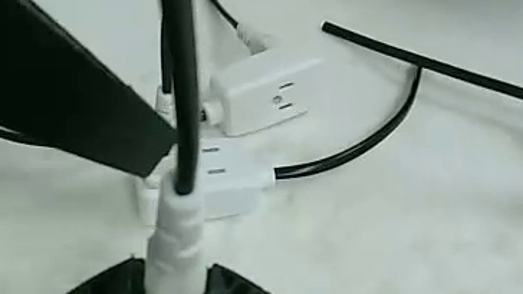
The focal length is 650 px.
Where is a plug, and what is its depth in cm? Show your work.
Position in the image: (270, 86)
Endpoints: (252, 56), (277, 124)
Size in pixels = √((277 − 252)² + (124 − 56)²) = 72 px
True size ≈ 3.3 cm
Depth = focal length × true size / size in pixels = 650 × 3.3 / 72 = 29.8 cm
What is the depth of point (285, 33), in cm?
34.9
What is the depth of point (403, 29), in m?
0.353
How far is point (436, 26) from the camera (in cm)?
35.5
